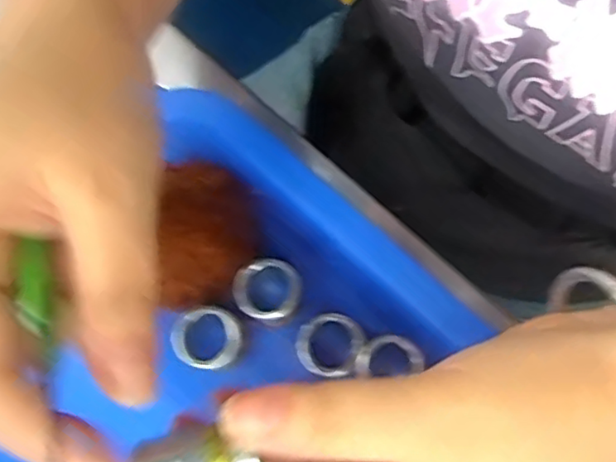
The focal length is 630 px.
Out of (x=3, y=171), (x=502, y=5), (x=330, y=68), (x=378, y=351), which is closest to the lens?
(x=3, y=171)

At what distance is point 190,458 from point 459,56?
0.168 m

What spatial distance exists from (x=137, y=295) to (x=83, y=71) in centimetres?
5.8

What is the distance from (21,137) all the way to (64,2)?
0.042 meters

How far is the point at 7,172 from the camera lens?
0.493 feet

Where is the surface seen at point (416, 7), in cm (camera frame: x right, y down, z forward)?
(4.1, -8.4, 23.6)

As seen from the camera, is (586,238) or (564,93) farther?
(586,238)

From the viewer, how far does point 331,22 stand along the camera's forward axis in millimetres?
498

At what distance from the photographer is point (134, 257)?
16.0cm

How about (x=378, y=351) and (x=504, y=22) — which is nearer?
(x=504, y=22)

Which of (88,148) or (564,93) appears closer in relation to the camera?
(88,148)

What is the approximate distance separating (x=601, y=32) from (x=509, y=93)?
4.1cm

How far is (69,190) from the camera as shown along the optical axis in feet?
0.501

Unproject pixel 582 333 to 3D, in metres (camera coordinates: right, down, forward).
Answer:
(0.076, 0.028, 0.170)

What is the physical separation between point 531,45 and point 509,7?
0.049 feet

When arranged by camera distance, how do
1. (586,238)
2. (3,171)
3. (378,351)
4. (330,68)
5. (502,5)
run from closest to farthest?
(3,171) < (502,5) < (378,351) < (586,238) < (330,68)

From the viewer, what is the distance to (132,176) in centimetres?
16.1

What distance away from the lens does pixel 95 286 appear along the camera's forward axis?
0.503ft

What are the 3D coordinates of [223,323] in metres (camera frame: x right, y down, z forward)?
(-0.032, 0.035, 0.239)

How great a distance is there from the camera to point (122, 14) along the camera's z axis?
17.6 centimetres

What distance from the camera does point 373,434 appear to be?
0.153 meters

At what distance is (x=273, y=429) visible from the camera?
0.156 meters
